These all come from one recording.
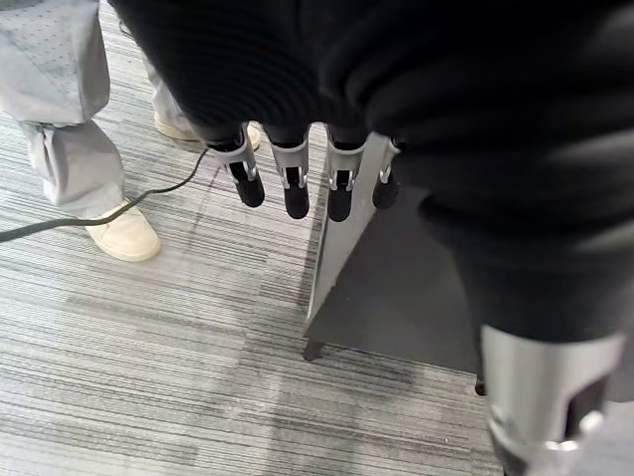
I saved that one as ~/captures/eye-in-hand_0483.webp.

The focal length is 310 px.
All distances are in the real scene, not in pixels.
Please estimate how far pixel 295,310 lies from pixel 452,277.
45.6 centimetres.
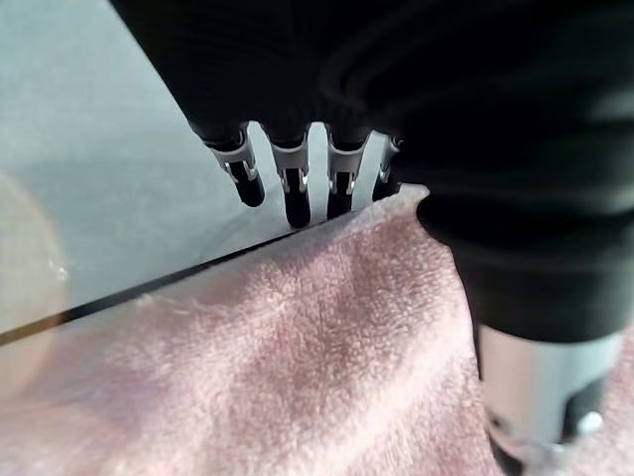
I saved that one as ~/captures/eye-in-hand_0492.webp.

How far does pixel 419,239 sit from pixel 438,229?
9.3 centimetres.
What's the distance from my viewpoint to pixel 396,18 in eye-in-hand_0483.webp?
4.3 centimetres.
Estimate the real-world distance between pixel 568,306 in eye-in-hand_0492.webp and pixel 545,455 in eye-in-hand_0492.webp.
3.9 centimetres.
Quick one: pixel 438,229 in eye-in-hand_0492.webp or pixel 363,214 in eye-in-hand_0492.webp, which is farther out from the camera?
Pixel 363,214 in eye-in-hand_0492.webp.
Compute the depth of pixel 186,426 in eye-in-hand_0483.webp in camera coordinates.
51.1 centimetres.
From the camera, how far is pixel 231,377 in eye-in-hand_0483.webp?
56.0 centimetres.
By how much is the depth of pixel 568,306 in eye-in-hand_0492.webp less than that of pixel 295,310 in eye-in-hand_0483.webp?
59.4 centimetres.
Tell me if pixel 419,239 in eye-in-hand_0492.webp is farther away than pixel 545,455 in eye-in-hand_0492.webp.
Yes.
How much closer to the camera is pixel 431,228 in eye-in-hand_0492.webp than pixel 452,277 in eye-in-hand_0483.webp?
16.4 centimetres.
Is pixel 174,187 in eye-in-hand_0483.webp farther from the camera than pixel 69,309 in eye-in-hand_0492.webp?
Yes.
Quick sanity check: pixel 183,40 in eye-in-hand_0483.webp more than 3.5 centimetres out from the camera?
Yes.
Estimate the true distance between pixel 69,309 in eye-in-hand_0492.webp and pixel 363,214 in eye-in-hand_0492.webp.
15.2 centimetres.
